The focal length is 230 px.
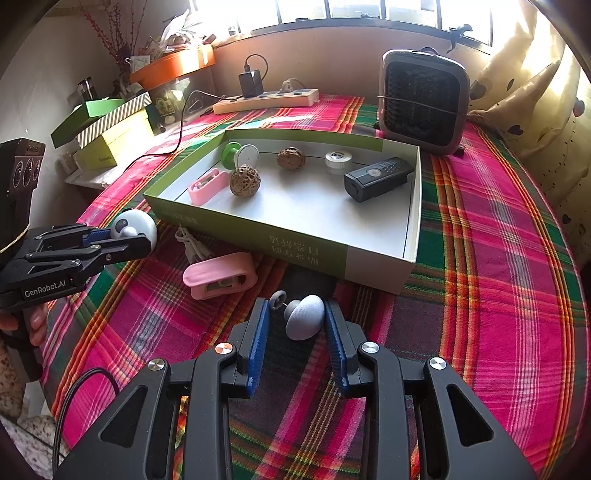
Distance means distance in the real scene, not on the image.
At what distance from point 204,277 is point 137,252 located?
0.225 ft

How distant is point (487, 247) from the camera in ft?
0.465

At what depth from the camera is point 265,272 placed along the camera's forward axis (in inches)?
6.22

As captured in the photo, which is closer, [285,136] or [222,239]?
[222,239]

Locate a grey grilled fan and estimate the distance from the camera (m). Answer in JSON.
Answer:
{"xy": [425, 102], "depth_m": 0.193}

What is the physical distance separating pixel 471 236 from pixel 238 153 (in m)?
0.237

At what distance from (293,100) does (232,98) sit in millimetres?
191

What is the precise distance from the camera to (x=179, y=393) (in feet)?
0.208

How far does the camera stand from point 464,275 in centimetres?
13.2

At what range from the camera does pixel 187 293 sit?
15.4 centimetres

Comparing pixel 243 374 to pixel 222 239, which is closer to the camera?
pixel 243 374

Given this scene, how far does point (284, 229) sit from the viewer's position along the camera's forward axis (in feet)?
0.427

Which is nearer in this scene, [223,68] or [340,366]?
[340,366]

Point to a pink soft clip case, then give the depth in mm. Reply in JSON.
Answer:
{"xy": [220, 277], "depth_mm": 132}

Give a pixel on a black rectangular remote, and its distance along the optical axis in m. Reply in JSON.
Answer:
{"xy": [379, 177], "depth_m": 0.174}

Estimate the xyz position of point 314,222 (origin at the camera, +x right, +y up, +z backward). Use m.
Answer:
(0.016, 0.020, -0.180)

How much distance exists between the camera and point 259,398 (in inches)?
4.13

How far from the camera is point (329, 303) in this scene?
0.113m

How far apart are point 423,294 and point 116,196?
16.86 inches

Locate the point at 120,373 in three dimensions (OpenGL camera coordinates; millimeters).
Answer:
(-129, -94, -113)
